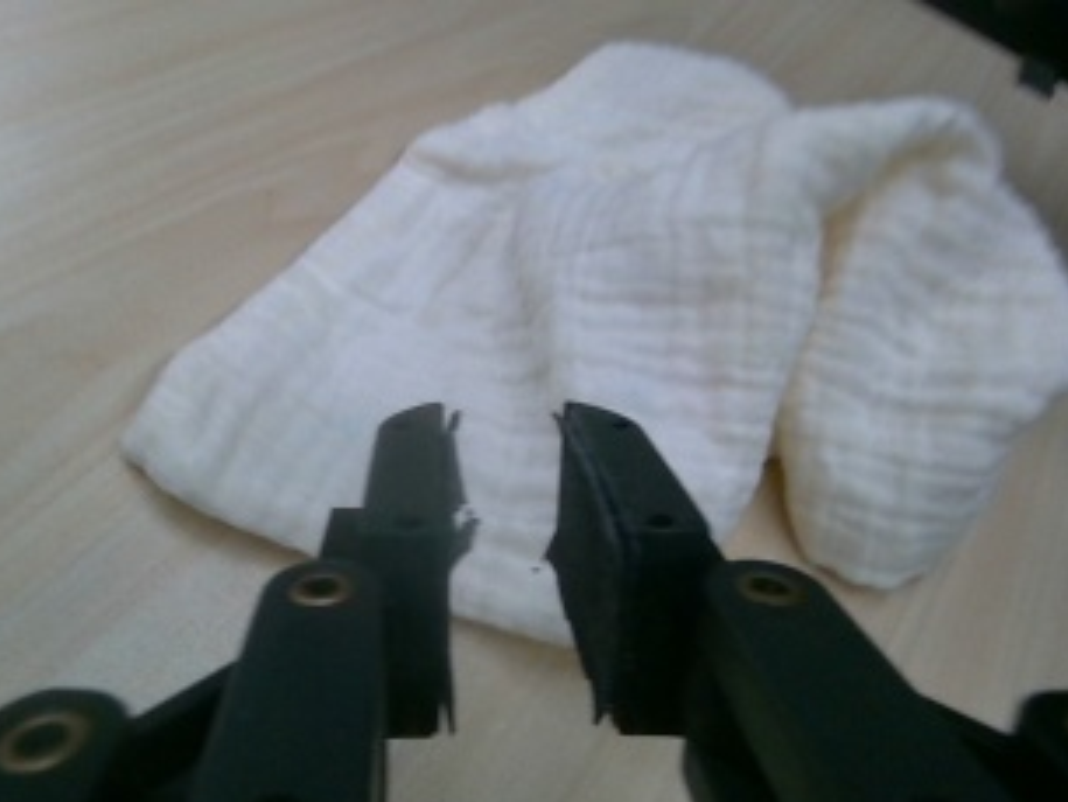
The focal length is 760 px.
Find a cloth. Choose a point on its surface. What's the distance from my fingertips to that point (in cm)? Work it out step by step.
Where the fingertips would meet: pixel (495, 471), depth ≈ 11.4 cm
Cloth: pixel (754, 271), depth ≈ 17.7 cm
Forward = object depth - fingertip depth = 17.7 - 11.4 = 6.3 cm
Right of the fingertips ≈ 6.6 cm
Down from the fingertips ≈ -4.2 cm
Distance = √(forward² + right² + down²) = √(6.3² + 6.6² + (-4.2)²) = 10.0 cm
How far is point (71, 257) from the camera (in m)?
0.185
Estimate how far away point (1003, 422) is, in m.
0.178
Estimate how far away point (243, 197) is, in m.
0.212
